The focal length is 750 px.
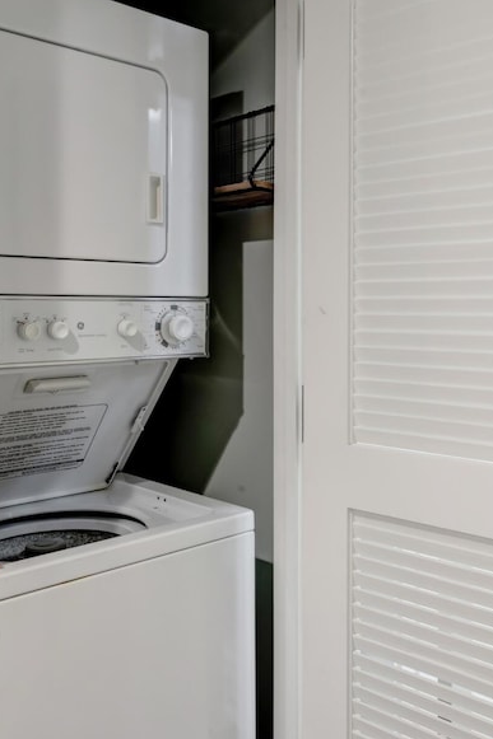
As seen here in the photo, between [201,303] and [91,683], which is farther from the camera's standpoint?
[201,303]

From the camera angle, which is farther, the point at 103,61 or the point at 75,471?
the point at 75,471

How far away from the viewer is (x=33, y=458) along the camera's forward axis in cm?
188

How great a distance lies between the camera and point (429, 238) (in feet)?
4.55

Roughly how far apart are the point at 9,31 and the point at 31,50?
0.05m

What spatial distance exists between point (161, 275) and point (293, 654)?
0.93m

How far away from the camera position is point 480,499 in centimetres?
133

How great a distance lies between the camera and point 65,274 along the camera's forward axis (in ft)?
5.27

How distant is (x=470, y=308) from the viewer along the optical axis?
1.33 metres

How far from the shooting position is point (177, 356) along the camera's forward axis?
1.82 m

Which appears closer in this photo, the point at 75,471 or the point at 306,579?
the point at 306,579

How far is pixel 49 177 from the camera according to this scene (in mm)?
1566

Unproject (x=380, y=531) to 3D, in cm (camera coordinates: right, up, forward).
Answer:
(27, -32, 152)

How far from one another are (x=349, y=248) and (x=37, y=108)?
71 centimetres

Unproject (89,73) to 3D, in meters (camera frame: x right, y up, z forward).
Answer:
(-0.34, 0.65, 1.61)

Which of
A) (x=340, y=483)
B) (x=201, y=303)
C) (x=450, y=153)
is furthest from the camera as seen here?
(x=201, y=303)

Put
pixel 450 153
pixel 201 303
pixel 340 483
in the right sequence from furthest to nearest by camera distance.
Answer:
pixel 201 303, pixel 340 483, pixel 450 153

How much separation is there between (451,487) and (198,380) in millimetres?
962

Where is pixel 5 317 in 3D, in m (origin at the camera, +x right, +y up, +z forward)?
(-0.48, 0.11, 1.53)

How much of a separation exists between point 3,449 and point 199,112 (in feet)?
3.06

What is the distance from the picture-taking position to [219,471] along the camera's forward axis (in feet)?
6.89

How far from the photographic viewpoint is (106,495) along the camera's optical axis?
2.02 meters

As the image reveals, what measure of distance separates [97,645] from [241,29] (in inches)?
60.4
